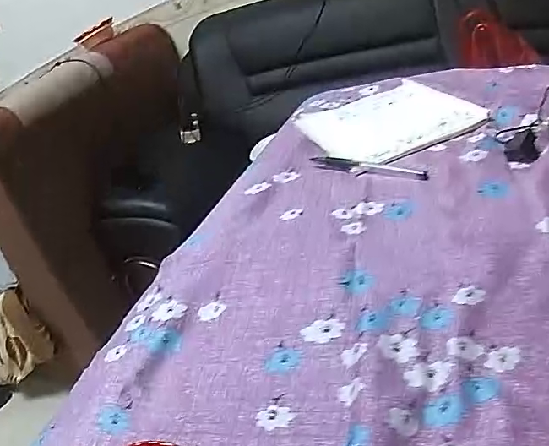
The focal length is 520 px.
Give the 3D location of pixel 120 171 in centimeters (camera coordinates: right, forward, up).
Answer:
(-44.6, 150.2, 16.6)

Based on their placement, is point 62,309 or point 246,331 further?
point 62,309

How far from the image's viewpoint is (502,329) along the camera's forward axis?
0.935 feet

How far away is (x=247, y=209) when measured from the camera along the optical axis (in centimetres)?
51.2

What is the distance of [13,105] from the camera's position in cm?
123.7

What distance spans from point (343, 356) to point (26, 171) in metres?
1.15

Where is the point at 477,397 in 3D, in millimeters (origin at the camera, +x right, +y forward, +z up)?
(110, 249, -83)

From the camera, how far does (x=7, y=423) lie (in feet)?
5.14

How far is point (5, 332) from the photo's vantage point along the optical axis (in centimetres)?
146.7

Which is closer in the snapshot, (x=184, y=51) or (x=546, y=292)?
(x=546, y=292)

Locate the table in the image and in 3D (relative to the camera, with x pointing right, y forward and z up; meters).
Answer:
(538, 379), at (0.145, 0.245, -0.072)

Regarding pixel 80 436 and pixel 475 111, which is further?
pixel 475 111

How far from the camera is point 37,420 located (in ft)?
4.99

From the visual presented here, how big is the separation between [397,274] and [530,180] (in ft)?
0.55

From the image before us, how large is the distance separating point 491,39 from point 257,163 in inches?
24.26

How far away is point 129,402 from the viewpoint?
31.8cm

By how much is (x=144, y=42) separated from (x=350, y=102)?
1.26 m

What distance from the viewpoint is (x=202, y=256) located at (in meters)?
0.46
